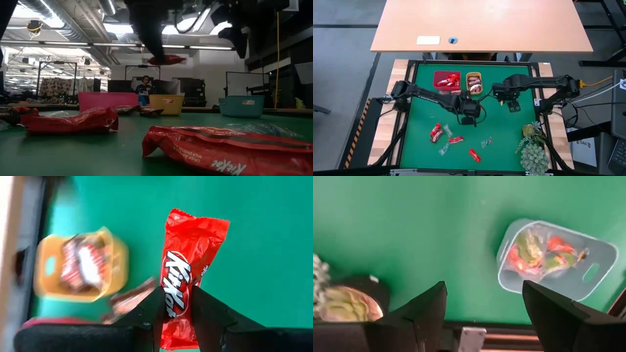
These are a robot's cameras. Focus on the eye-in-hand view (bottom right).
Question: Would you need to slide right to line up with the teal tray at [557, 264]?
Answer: Yes.

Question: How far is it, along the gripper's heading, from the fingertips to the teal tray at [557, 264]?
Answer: Around 13.6 centimetres forward.

